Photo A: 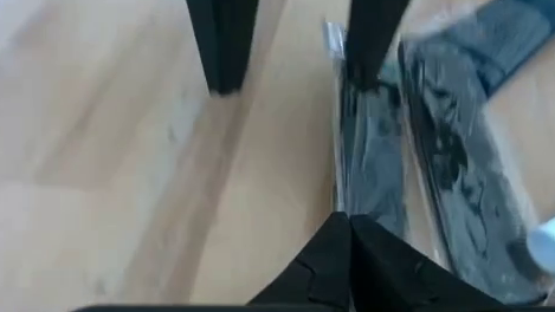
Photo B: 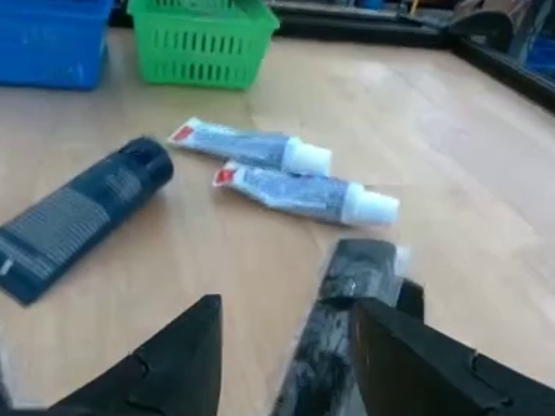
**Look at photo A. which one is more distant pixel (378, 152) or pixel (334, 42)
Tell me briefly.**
Farther: pixel (334, 42)

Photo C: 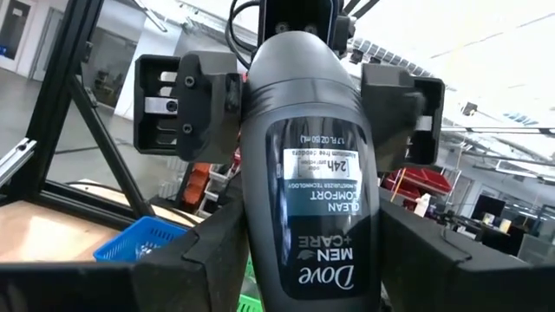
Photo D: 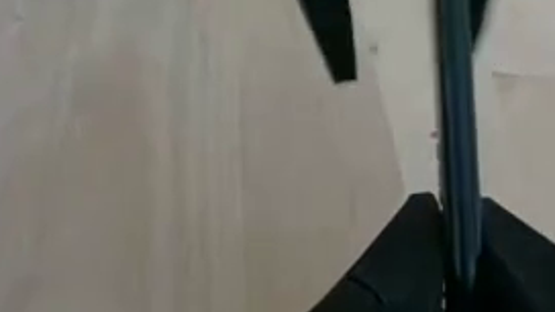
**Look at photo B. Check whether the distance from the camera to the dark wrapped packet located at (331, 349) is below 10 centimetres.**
no

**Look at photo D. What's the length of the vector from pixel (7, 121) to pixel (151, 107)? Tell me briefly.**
It's about 3.7 centimetres.

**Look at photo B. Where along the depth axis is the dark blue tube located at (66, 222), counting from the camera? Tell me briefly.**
About 20.5 centimetres from the camera.

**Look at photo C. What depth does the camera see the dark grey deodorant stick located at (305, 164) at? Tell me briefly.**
Maybe 8.6 centimetres.

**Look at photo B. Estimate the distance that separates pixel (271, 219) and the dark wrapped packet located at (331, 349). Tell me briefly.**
I'd say 8.9 centimetres.

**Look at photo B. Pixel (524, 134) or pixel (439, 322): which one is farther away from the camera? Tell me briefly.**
Looks like pixel (524, 134).

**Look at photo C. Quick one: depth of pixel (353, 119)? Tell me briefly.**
9.3 centimetres.

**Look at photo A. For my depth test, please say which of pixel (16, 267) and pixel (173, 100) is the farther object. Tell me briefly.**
Probably pixel (173, 100).

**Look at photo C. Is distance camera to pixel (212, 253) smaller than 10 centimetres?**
yes

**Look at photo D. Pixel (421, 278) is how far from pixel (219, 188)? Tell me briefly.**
I'd say 11.4 centimetres.

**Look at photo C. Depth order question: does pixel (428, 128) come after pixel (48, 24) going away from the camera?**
no

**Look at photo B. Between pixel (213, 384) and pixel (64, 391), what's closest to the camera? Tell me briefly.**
Pixel (213, 384), I think.

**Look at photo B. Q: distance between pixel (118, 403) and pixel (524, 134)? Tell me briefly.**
Roughly 43.7 centimetres.

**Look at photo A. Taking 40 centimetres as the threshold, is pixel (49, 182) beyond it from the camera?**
no

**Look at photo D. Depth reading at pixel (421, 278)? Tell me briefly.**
That's 7.4 centimetres.

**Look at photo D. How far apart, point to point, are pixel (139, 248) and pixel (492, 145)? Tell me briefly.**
roughly 11.6 centimetres

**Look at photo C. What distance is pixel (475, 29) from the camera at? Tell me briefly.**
316.0 centimetres or so.

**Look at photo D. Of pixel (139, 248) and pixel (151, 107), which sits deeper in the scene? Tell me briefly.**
Pixel (151, 107) is the more distant one.

